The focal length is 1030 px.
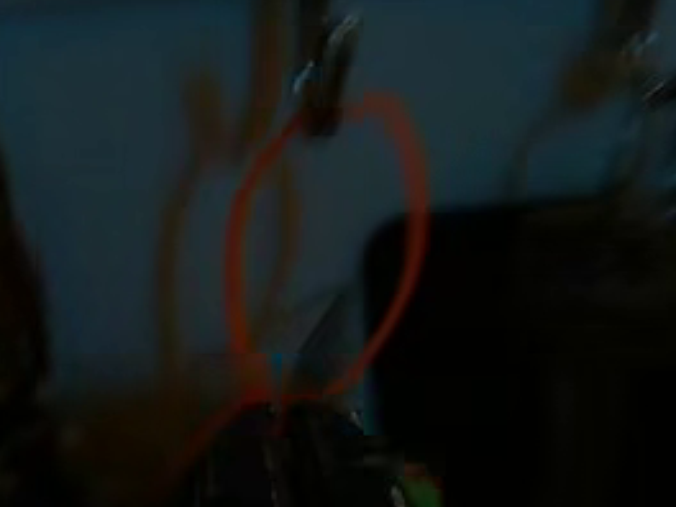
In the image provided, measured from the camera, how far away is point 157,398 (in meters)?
0.14

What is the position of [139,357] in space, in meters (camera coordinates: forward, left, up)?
(0.139, 0.027, -0.014)

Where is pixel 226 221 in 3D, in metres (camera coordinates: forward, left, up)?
(0.134, 0.015, 0.004)

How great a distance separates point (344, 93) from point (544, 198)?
3.0 centimetres

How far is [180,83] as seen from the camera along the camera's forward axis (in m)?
0.12

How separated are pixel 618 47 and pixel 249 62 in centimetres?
4.5

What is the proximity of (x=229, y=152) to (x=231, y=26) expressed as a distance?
1.6cm

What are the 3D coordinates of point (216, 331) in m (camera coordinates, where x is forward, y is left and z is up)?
(0.140, 0.017, -0.011)

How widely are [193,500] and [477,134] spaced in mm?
67

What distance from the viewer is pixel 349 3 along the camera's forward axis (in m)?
0.12

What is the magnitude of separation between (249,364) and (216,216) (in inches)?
0.89

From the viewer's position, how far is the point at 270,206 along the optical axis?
0.440 ft

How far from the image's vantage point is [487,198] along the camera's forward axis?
13.8 centimetres

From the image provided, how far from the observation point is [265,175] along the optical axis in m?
0.13

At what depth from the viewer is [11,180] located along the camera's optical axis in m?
0.12

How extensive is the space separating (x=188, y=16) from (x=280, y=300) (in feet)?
0.13

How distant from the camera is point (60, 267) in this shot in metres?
0.13

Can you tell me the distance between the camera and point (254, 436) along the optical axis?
0.10 m
